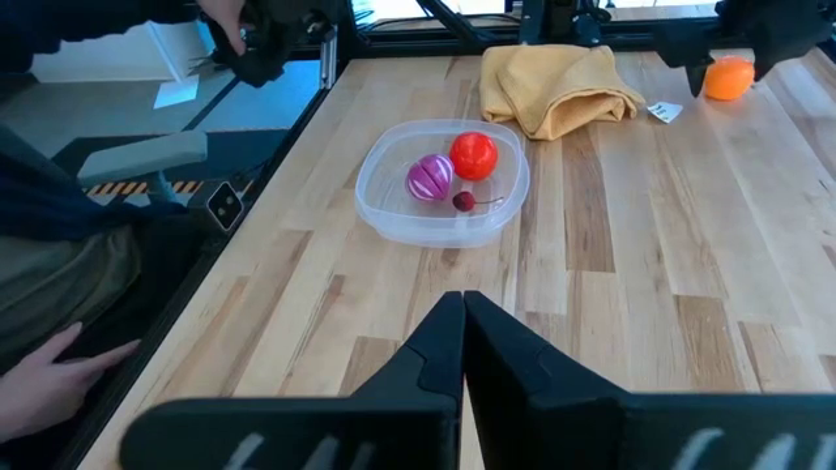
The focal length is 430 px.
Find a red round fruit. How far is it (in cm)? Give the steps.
Pixel: (474, 156)
Endpoints: (473, 132), (473, 180)
Size in the image = 180 - 132 = 48 px
Actual size: about 5.3 cm
Distance from the camera = focal length * actual size / size in the image = 430 * 5.3 / 48 = 47.5 cm
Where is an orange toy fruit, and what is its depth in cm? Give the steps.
Pixel: (729, 76)
Endpoints: (729, 56), (729, 99)
Size in the image = 99 - 56 = 43 px
Actual size: about 5.4 cm
Distance from the camera = focal length * actual size / size in the image = 430 * 5.4 / 43 = 54.0 cm
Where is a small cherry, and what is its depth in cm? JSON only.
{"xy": [465, 203], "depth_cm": 44.8}
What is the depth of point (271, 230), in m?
0.481
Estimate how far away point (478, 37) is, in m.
0.733
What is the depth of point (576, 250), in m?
0.416
